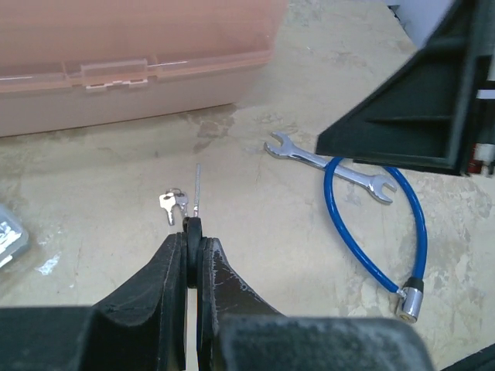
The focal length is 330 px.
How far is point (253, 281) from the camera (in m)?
0.415
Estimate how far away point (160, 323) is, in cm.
6.2
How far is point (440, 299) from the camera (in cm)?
46.9
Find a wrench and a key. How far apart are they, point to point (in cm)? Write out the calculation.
Wrench: at (373, 182), depth ≈ 52.0 cm
Key: at (166, 199), depth ≈ 43.2 cm
Gap in the image plane ≈ 31.4 cm
Depth gap = 52.0 - 43.2 = 8.8 cm
Total distance = sqrt(gap in the image plane^2 + depth gap^2) = sqrt(31.4^2 + 8.8^2) = 32.6 cm
